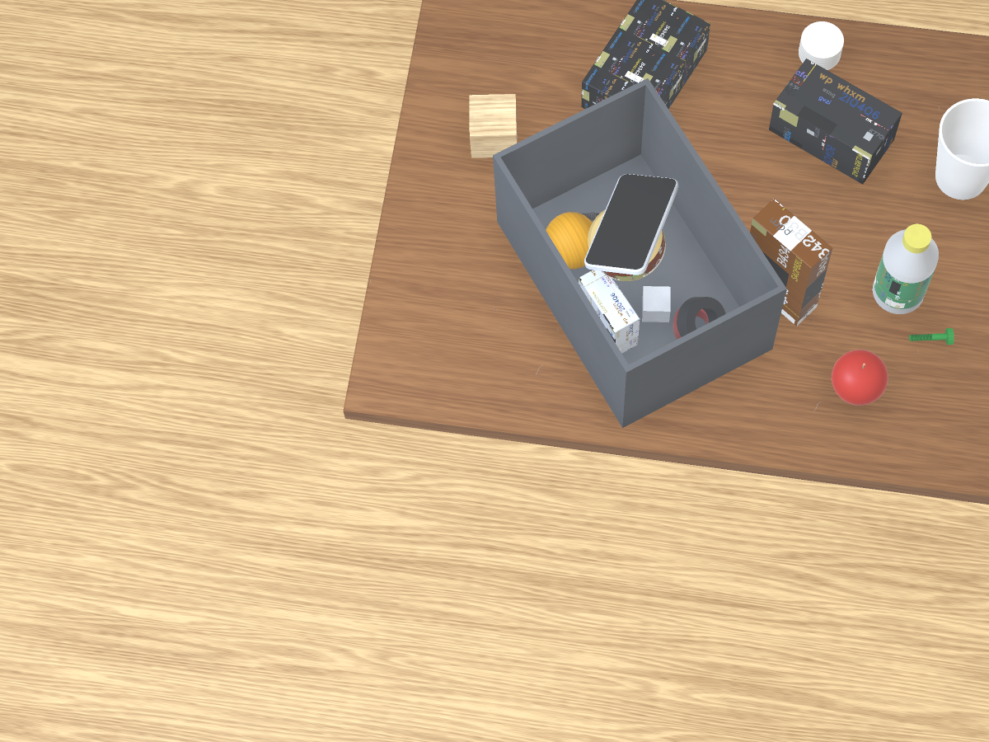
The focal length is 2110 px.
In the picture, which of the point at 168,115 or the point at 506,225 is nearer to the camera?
the point at 506,225

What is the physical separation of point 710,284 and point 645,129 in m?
0.197

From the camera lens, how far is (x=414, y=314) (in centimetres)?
247.5

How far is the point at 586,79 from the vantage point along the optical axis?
2514 millimetres

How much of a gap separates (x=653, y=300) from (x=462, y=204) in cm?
26.8

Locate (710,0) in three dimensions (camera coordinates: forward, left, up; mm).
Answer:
(3715, -379, 652)

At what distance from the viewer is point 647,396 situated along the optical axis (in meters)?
2.363

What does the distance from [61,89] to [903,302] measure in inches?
71.21

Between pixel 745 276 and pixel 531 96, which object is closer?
pixel 745 276

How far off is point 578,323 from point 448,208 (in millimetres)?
260

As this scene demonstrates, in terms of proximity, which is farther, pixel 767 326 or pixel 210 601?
pixel 210 601

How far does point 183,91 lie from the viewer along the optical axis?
3.680 meters

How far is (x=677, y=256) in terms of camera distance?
8.167 ft

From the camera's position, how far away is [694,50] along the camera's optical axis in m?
2.534

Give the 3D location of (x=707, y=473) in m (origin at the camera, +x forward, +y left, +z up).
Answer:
(3.385, -0.342, -0.165)

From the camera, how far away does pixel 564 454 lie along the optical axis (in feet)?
11.172

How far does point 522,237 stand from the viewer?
2.422 m

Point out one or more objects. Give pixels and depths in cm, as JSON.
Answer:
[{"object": "cap", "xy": [822, 44], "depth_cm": 255.9}]
